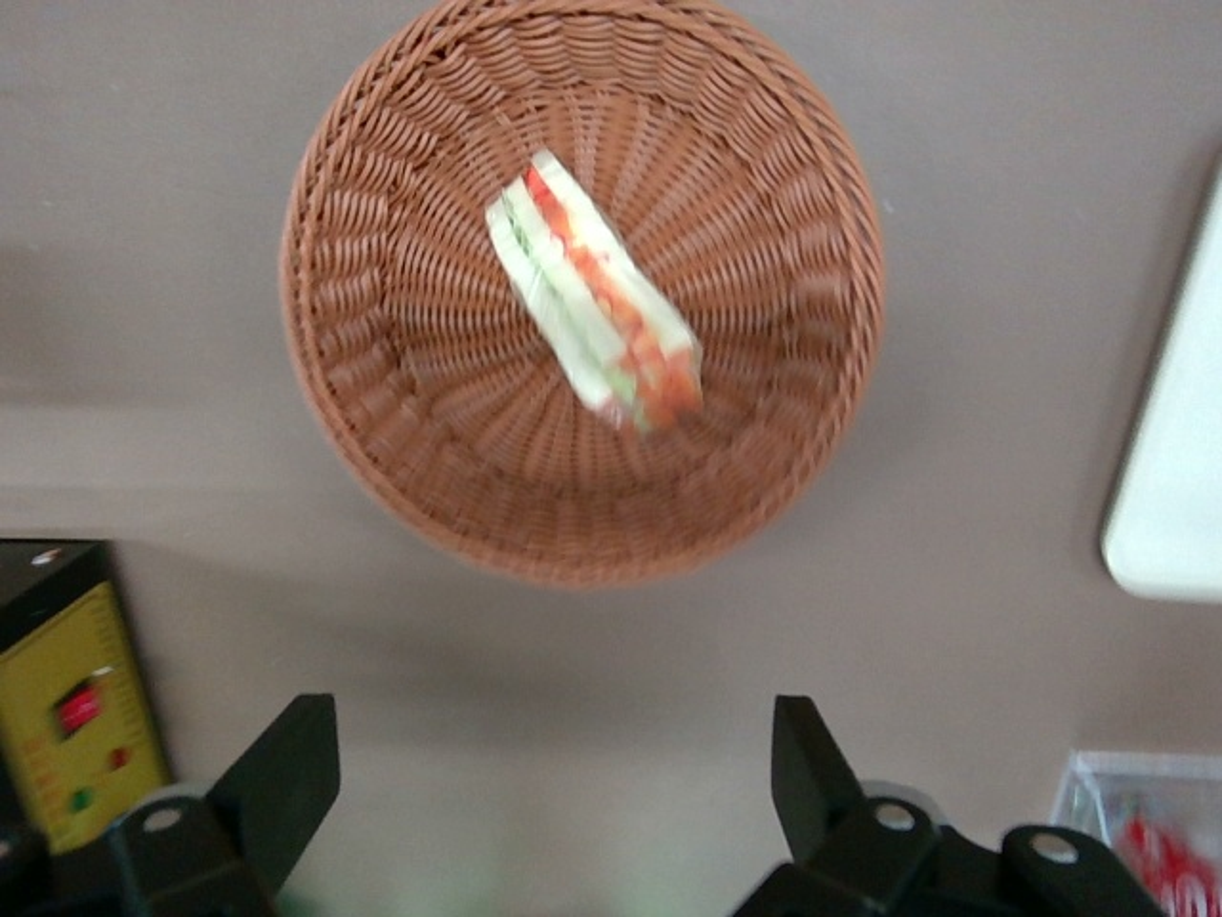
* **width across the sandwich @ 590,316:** 4.9 cm
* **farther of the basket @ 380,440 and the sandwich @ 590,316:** the basket
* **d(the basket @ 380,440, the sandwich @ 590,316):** 15.8 cm
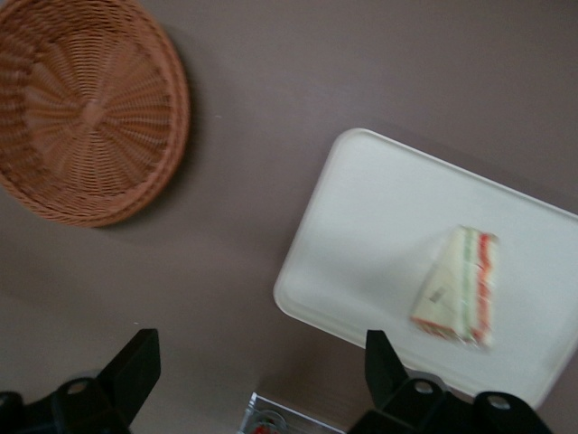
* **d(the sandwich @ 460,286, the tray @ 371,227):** 13.6 cm
